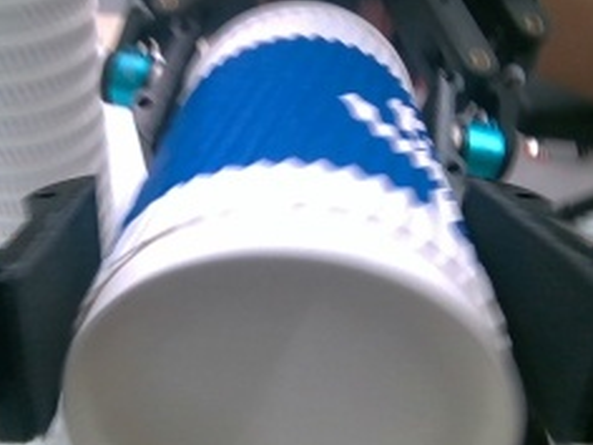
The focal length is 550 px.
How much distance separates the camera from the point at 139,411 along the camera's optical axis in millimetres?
77

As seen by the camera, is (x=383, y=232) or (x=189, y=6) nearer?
(x=383, y=232)

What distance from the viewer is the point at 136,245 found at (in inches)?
2.94

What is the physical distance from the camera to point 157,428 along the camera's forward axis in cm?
7.8

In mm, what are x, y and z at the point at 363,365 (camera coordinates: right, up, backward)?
(9, -19, -75)

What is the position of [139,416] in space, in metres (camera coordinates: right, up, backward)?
(-0.023, -0.028, -0.077)

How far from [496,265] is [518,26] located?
0.098 meters

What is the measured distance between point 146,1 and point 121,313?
116mm

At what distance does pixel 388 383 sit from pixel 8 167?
20.3cm

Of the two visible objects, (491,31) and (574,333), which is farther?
(491,31)

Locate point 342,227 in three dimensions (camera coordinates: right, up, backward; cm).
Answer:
(0.7, -0.1, -8.2)

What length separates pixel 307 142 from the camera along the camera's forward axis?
0.100 meters

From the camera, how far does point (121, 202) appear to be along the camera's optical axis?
0.325 meters

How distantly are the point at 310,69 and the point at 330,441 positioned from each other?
7.9 cm

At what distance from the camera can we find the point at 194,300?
0.269ft

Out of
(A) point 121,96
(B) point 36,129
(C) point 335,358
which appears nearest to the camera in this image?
(C) point 335,358

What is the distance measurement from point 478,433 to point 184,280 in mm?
47

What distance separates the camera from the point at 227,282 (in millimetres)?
80

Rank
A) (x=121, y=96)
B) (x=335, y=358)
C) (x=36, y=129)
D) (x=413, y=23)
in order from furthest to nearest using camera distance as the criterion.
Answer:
1. (x=36, y=129)
2. (x=413, y=23)
3. (x=121, y=96)
4. (x=335, y=358)

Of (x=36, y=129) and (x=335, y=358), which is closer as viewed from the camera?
(x=335, y=358)

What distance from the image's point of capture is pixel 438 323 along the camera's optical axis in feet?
0.235

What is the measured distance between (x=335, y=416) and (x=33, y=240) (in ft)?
0.166

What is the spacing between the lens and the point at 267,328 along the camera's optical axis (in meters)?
0.084
